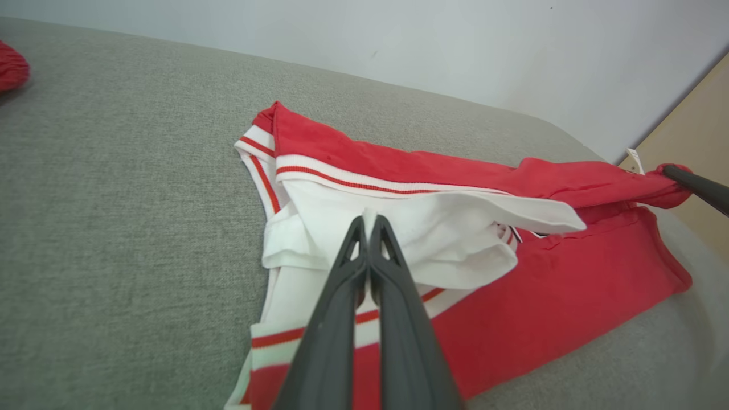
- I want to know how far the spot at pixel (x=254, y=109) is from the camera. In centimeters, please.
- ~21.7 centimeters
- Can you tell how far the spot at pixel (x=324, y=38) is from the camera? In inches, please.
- ~19.5 inches
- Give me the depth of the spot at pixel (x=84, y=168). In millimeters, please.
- ~132 millimeters
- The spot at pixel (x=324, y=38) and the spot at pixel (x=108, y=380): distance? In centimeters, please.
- ~53.4 centimeters
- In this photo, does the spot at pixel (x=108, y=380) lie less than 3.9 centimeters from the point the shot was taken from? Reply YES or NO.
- NO
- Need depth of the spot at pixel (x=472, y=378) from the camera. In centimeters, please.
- ~12.8 centimeters
